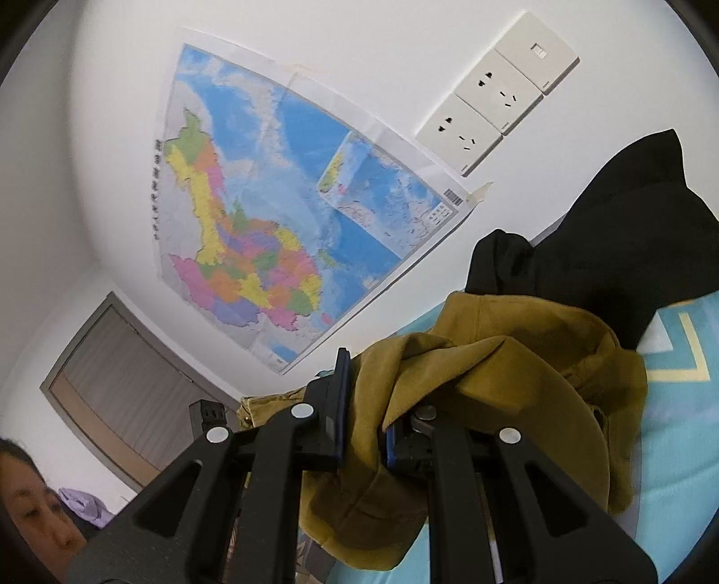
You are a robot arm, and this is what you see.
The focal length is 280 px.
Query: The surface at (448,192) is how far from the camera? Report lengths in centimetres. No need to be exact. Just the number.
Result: 34
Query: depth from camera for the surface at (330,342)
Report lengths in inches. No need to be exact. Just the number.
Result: 29
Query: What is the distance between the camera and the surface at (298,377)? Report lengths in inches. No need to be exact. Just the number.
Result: 40
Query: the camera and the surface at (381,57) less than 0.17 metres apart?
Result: No
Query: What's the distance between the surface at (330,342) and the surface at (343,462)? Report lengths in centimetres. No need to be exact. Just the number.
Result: 67
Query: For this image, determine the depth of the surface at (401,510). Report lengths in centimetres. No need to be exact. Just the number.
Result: 7
